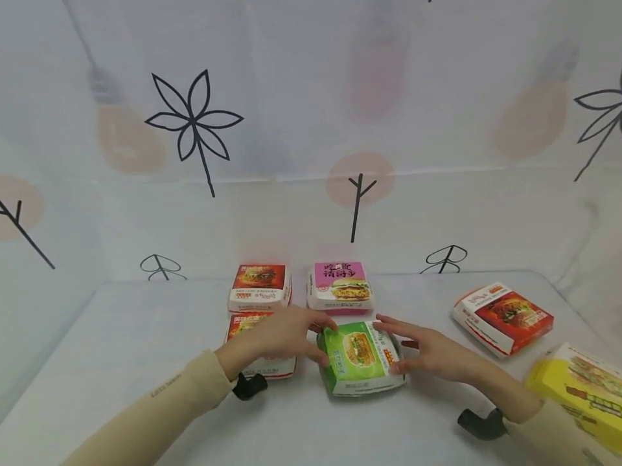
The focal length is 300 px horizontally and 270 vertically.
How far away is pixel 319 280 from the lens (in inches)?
23.95

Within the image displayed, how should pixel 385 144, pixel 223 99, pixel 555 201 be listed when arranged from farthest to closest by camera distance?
pixel 555 201 > pixel 385 144 > pixel 223 99

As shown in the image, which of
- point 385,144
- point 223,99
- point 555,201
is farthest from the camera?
point 555,201

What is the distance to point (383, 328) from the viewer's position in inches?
19.97

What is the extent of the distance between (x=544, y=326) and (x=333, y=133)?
0.488m

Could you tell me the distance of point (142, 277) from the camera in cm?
68.5

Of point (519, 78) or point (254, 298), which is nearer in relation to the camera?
point (519, 78)

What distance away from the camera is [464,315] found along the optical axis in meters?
0.560

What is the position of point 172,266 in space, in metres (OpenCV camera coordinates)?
(-0.309, 0.083, 0.666)

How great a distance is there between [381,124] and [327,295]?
33.9cm

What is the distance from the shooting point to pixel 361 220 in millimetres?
588

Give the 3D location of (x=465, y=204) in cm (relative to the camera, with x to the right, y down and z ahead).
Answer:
(28.0, -5.8, 56.8)

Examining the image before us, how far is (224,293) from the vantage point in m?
0.672

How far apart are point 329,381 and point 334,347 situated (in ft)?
0.177

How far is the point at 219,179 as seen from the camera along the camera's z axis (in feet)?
1.681

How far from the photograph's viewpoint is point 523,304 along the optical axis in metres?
0.539

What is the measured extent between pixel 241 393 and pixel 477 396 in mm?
357

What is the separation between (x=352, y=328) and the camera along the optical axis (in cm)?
51.5

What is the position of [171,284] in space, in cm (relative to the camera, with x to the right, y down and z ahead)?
(-32.5, 13.4, 69.2)

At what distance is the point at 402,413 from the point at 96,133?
64.9cm

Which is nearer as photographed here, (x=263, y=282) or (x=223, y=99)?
(x=223, y=99)

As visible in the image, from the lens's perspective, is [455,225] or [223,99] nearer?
[223,99]

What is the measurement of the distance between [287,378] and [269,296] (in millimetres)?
156
